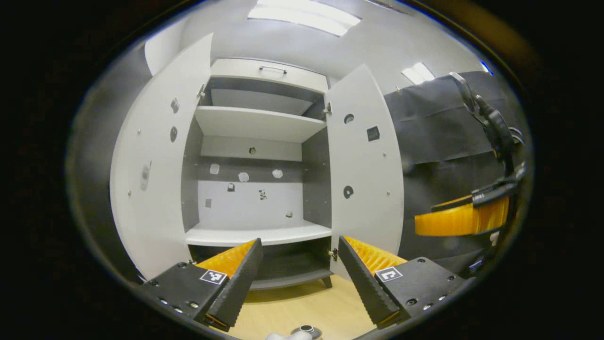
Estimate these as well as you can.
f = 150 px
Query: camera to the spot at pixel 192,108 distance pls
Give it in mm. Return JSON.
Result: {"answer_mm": 304}
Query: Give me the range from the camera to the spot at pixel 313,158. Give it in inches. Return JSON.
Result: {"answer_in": 24.7}
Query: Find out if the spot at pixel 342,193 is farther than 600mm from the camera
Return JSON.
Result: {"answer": false}
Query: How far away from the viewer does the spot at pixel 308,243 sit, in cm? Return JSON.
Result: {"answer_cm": 59.6}
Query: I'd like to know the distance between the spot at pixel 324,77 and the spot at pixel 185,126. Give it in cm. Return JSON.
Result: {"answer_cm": 59.8}
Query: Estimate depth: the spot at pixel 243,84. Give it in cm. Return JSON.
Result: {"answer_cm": 44.2}
